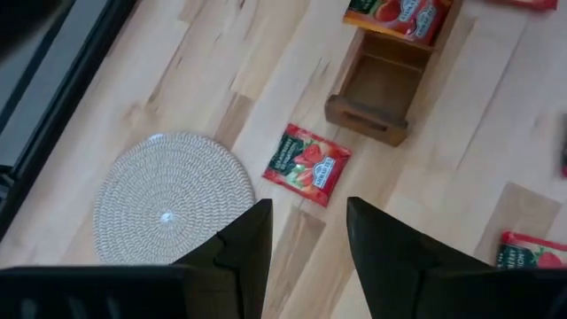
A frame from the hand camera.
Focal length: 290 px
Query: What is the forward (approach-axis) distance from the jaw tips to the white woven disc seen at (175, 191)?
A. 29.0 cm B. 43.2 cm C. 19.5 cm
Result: C
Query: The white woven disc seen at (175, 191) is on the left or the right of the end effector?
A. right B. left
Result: B
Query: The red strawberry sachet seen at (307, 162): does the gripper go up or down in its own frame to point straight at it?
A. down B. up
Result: A
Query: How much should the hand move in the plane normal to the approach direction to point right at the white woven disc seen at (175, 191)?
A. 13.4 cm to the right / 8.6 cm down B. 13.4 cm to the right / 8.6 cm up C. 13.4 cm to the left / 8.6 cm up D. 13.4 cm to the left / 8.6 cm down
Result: D
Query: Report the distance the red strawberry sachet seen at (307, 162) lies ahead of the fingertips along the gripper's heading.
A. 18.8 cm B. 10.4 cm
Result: A
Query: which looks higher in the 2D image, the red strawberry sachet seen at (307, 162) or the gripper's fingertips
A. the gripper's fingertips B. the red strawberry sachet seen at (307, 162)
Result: B
